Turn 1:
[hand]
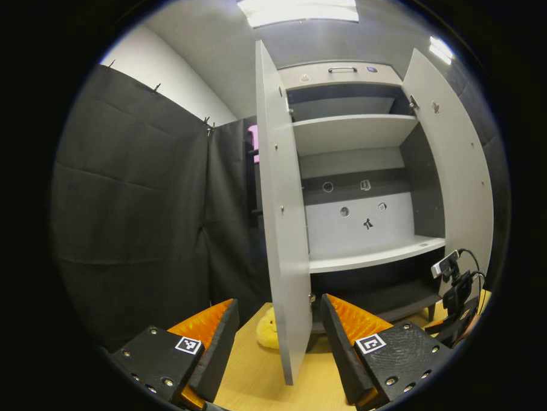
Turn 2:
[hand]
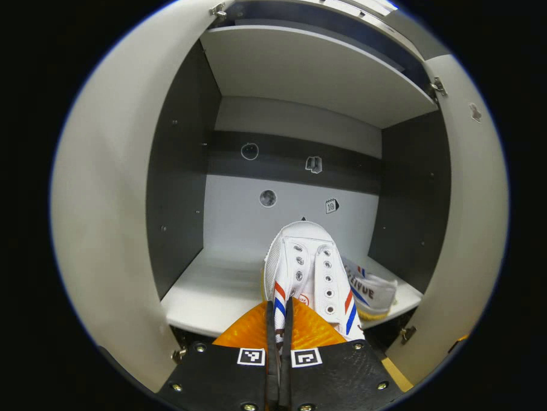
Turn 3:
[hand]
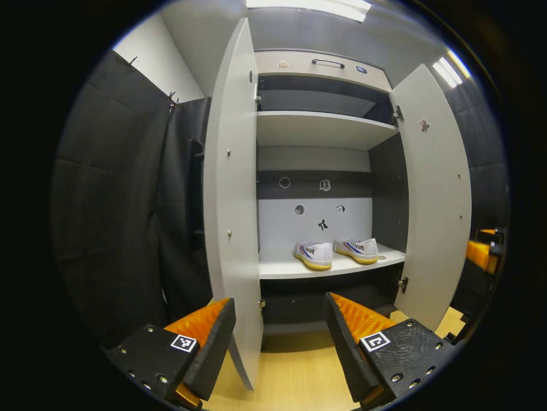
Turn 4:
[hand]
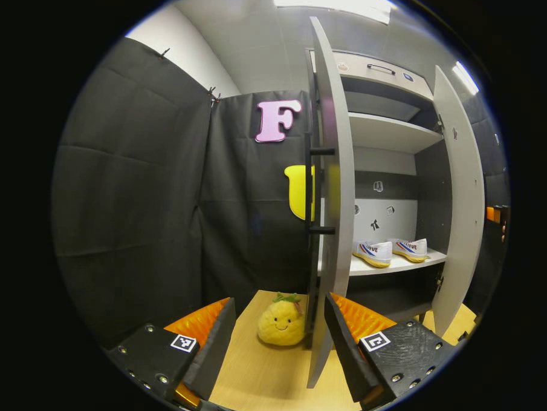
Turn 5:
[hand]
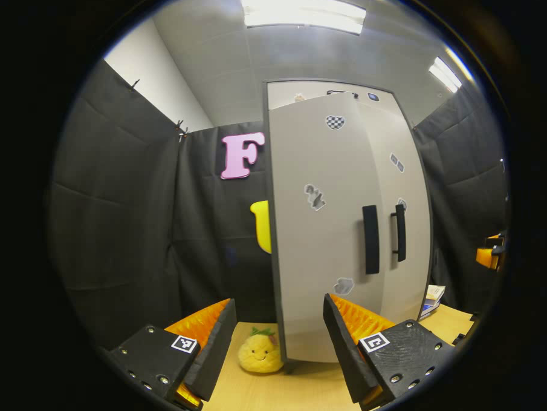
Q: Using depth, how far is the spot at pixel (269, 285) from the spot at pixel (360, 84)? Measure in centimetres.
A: about 128.3 cm
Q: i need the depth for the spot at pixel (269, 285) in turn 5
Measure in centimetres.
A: about 108.4 cm
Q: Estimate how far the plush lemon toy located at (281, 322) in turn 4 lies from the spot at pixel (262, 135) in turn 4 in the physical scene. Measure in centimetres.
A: about 120.4 cm
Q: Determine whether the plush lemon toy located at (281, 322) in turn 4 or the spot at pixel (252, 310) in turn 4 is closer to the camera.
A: the plush lemon toy located at (281, 322) in turn 4
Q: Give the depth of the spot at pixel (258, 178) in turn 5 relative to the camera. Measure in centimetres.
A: about 121.9 cm
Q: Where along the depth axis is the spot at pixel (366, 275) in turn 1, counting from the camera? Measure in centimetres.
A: about 59.8 cm
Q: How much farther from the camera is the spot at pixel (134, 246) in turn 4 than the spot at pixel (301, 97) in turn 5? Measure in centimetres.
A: 28.6 cm
